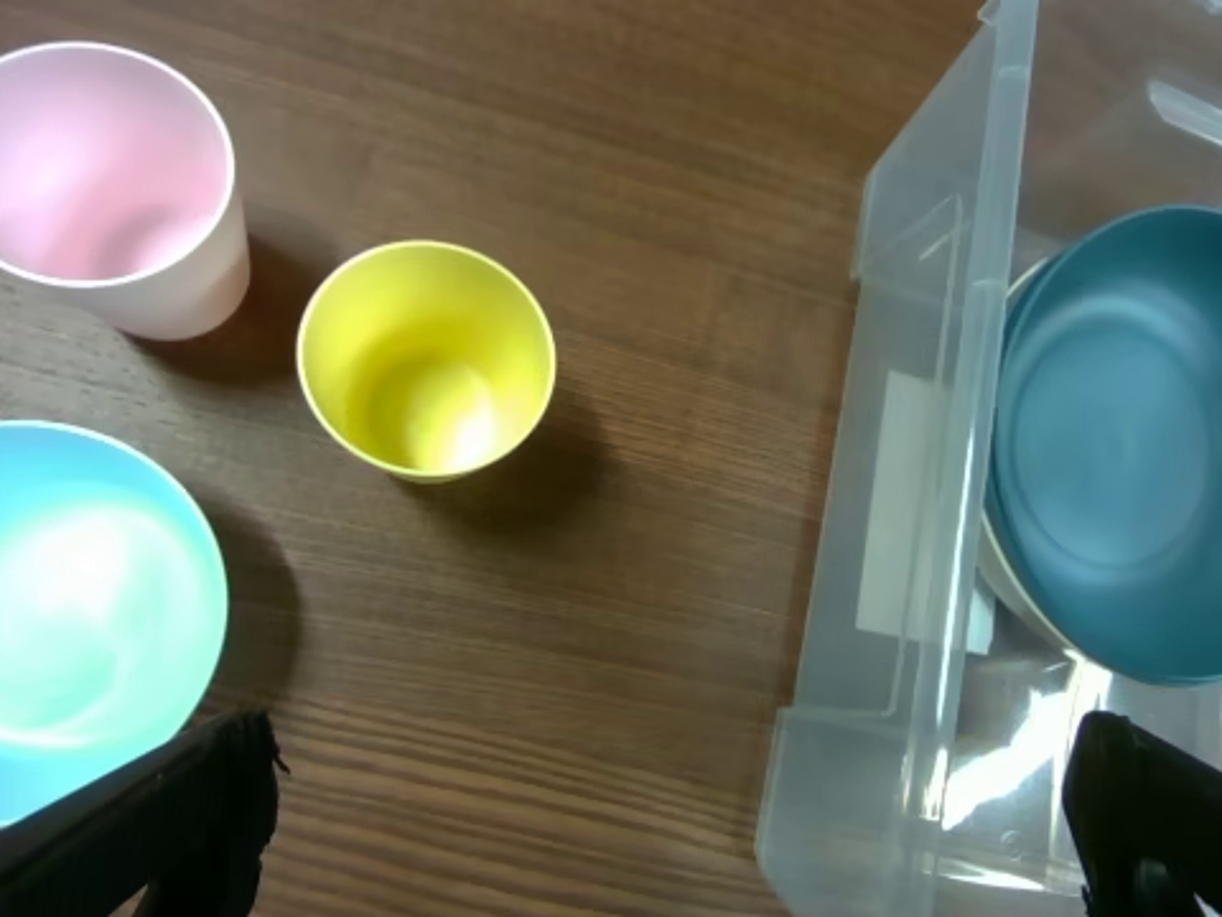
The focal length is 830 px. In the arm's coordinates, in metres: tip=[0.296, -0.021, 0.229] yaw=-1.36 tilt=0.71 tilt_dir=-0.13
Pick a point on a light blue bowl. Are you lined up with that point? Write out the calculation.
Light blue bowl: pixel (24, 625)
Where the gripper would land, going straight down: (501, 666)
Gap right in the picture ≈ -0.161 m
Gap up in the picture ≈ 0.012 m
Picture right, in the arm's axes = (cos(yaw), sin(yaw)) = (cos(-1.36), sin(-1.36)) = (0.209, -0.978)
Picture up, in the arm's axes = (-sin(yaw), cos(yaw)) = (0.978, 0.209)
Move = gap right × picture right + gap up × picture up = -0.161 × (0.209, -0.978) + 0.012 × (0.978, 0.209) = (-0.022, 0.160) m
Goal = tip + move = (0.296, -0.021) + (-0.022, 0.160) = (0.274, 0.139) m
Length of the move = √((-0.022)² + 0.160²) = 0.162 m
Lined up (within 0.02 m)? 0.162 ≥ 0.02, so no
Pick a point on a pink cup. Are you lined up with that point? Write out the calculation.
Pink cup: pixel (87, 187)
Where the gripper would land, going straight down: (501, 666)
Gap right in the picture ≈ -0.155 m
Gap up in the picture ≈ 0.163 m
Picture right, in the arm's axes = (cos(yaw), sin(yaw)) = (cos(-1.36), sin(-1.36)) = (0.209, -0.978)
Picture up, in the arm's axes = (-sin(yaw), cos(yaw)) = (0.978, 0.209)
Move = gap right × picture right + gap up × picture up = -0.155 × (0.209, -0.978) + 0.163 × (0.978, 0.209) = (0.127, 0.186) m
Goal = tip + move = (0.296, -0.021) + (0.127, 0.186) = (0.423, 0.165) m
Length of the move = √(0.127² + 0.186²) = 0.225 m
Lined up (within 0.02 m)? 0.225 ≥ 0.02, so no
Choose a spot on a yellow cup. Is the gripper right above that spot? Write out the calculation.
Yellow cup: pixel (428, 357)
Where the gripper would land, going straight down: (501, 666)
Gap right in the picture ≈ -0.036 m
Gap up in the picture ≈ 0.118 m
Picture right, in the arm's axes = (cos(yaw), sin(yaw)) = (cos(-1.36), sin(-1.36)) = (0.209, -0.978)
Picture up, in the arm's axes = (-sin(yaw), cos(yaw)) = (0.978, 0.209)
Move = gap right × picture right + gap up × picture up = -0.036 × (0.209, -0.978) + 0.118 × (0.978, 0.209) = (0.108, 0.060) m
Goal = tip + move = (0.296, -0.021) + (0.108, 0.060) = (0.404, 0.039) m
Length of the move = √(0.108² + 0.060²) = 0.124 m
Lined up (within 0.02 m)? 0.124 ≥ 0.02, so no
